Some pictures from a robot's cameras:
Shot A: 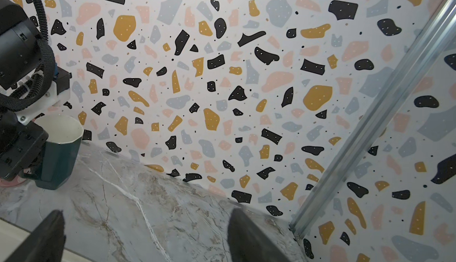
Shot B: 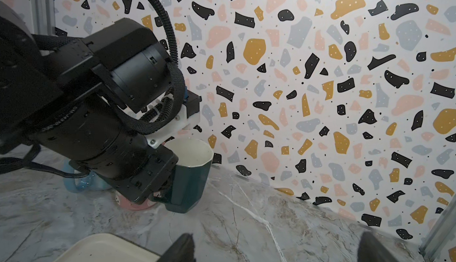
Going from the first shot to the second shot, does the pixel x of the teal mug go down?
no
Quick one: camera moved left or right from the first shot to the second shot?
left
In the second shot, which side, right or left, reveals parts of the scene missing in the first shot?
left
